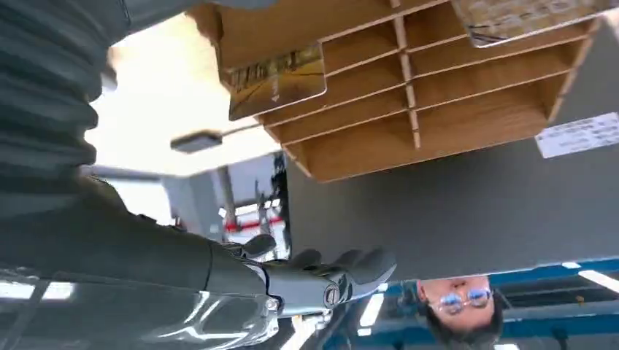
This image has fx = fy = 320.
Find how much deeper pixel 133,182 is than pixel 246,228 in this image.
about 1534 millimeters
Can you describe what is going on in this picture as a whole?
A wooden organizer with several compartments sits on a dark grey surface, with printed cards near it. Dark gripper parts fill the left side, and a person wearing glasses appears upside down at the bottom. Behind them is an indoor space with ceiling lights.
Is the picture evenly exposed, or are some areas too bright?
Some areas are too bright, especially upper left
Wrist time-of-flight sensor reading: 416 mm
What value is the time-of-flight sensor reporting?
416 mm
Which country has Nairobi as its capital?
Kenya
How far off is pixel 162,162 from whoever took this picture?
about 633 millimeters
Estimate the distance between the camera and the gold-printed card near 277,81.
about 167 millimeters
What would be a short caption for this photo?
Upside-down wrist view of a wooden organizer
